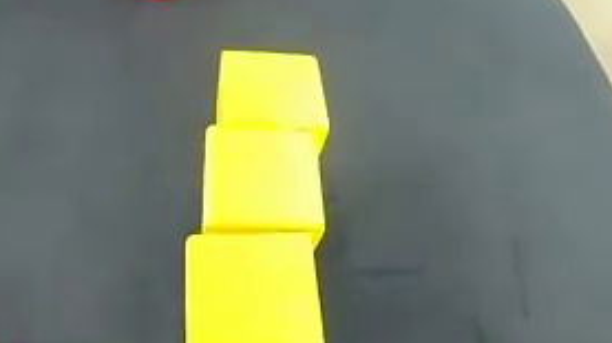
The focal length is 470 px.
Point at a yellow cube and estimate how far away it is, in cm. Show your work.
Position in the image: (255, 295)
Endpoints: (186, 304), (319, 304)
Size in pixels = 319 − 186 = 133 px
Physical size ≈ 3.0 cm
Distance from the camera = focal length × physical size / size in pixels = 470 × 3.0 / 133 = 10.6 cm
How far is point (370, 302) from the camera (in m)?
0.193
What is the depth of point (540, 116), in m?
0.261
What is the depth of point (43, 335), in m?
0.173
